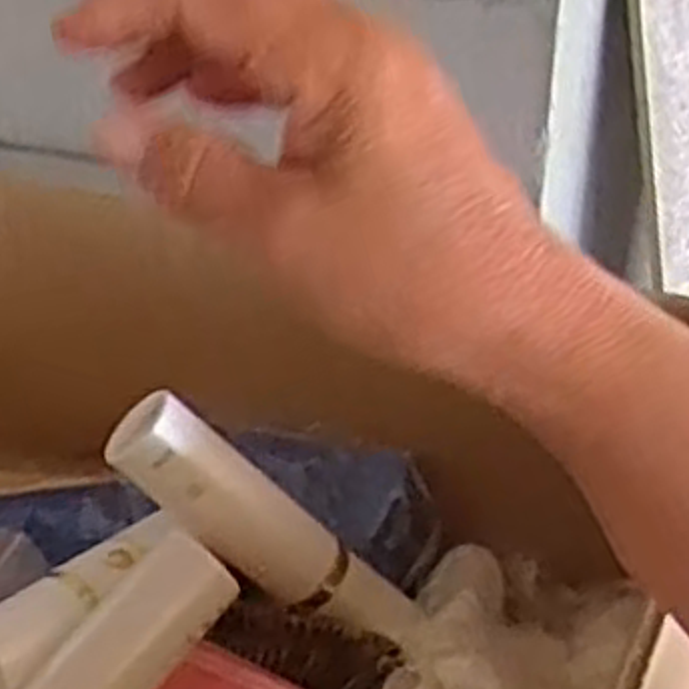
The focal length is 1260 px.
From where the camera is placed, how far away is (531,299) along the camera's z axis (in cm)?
28.5

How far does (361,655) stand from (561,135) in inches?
15.29

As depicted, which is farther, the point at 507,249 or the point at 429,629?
the point at 429,629

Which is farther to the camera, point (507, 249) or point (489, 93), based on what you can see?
point (489, 93)

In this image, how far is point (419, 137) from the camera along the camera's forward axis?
285mm

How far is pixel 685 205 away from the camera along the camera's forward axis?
988mm

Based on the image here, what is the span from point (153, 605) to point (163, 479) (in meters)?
0.062

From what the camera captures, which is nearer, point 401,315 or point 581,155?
point 401,315

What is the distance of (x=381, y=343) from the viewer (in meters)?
0.291

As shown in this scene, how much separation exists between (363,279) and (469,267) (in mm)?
24

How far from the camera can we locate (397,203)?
11.05 inches

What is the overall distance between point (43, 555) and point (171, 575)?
0.432ft

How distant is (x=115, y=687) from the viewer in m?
0.501

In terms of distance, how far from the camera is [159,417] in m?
0.552

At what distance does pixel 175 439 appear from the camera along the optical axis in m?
0.549

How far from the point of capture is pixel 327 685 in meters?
0.574

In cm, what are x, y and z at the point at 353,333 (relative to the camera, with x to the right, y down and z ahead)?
(0.2, -0.2, 29.3)

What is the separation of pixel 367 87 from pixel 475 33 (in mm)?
524

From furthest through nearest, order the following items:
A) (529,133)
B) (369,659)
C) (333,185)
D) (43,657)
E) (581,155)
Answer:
(581,155), (529,133), (369,659), (43,657), (333,185)

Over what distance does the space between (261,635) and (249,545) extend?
0.056 meters

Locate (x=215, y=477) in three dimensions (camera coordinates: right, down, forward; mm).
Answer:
(-57, 59, 554)

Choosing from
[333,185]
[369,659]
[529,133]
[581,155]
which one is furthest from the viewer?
[581,155]

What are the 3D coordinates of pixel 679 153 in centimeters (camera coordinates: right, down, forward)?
(24.6, -14.0, 96.1)
